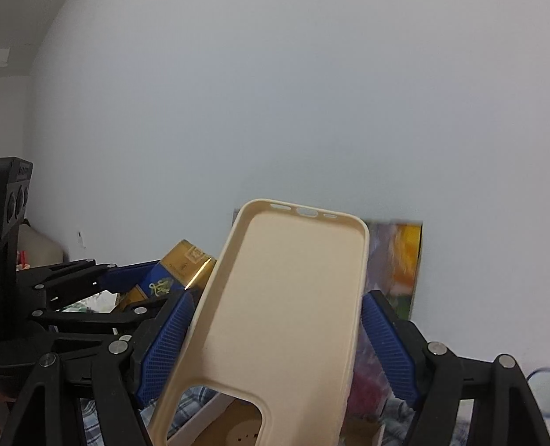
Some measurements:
[INFO] lens-to-pixel (213, 142) distance: 47.4 centimeters.
[INFO] pixel (118, 246) distance from lens: 72.2 centimeters.
[INFO] camera distance pixel (52, 138) minus pixel (366, 401): 65.1 centimeters.
[INFO] pixel (253, 1) to pixel (398, 370) dist: 56.2 centimeters.
[INFO] camera depth of pixel (137, 230): 64.7 centimeters.
[INFO] pixel (253, 1) depth: 38.0 centimeters.
